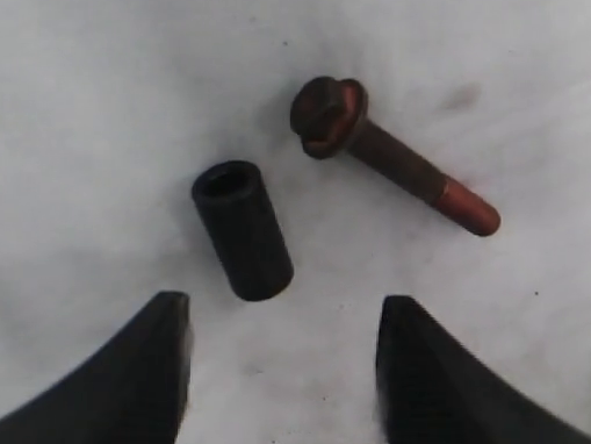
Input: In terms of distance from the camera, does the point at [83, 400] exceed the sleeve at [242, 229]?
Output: No.
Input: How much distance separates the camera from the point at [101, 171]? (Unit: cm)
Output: 14.0
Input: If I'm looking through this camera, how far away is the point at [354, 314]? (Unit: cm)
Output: 18.8
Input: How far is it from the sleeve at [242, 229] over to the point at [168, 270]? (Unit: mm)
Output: 34
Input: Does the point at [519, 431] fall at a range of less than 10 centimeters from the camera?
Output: Yes.
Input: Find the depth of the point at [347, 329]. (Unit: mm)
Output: 191
